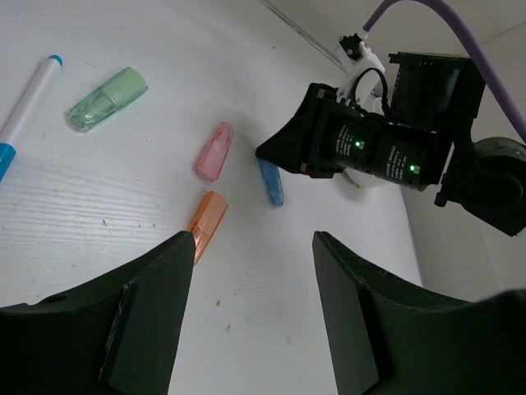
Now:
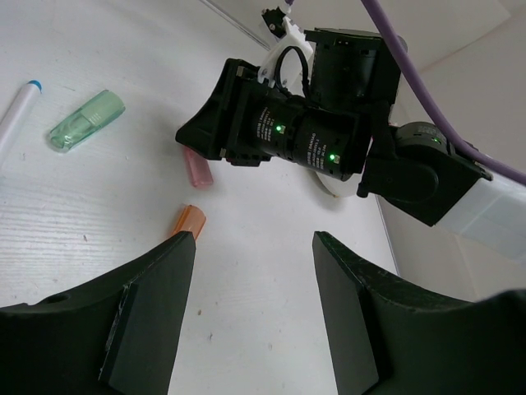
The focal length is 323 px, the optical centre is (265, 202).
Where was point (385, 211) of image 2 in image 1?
[408, 203]
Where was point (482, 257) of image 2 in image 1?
[511, 257]
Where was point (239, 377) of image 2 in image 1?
[256, 370]
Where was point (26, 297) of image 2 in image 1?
[44, 283]
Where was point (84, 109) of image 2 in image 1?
[105, 87]
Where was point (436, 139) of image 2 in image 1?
moved
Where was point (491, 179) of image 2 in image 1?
moved
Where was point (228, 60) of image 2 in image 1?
moved
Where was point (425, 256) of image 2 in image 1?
[448, 252]
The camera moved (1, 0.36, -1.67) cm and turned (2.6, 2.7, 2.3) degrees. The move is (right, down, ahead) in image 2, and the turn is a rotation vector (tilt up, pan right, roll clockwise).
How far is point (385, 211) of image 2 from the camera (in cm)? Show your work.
Match in image 1: (408, 203)
Lens distortion: small
With the camera's turn undone = (408, 203) rotated by (-2.6, -2.7, -2.3) degrees = (390, 212)
Disparity in x = 390 − 385 = 5 px, too small to triangulate
Depth by eye ≈ 86.8 cm
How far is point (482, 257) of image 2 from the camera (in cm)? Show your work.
Match in image 1: (511, 257)
Lens distortion: small
With the camera's turn undone = (511, 257) rotated by (-2.6, -2.7, -2.3) degrees = (492, 261)
Disparity in x = 492 − 482 = 10 px
Pixels from centre = 492 − 265 = 227 px
Depth = (focal length × move right − pixels from centre × move ahead) ÷ disparity = (323 × 1 − 227 × (-1.67)) ÷ 10 = (323 − (-379.09)) ÷ 10 = 702.09 ÷ 10 = 70.2 cm
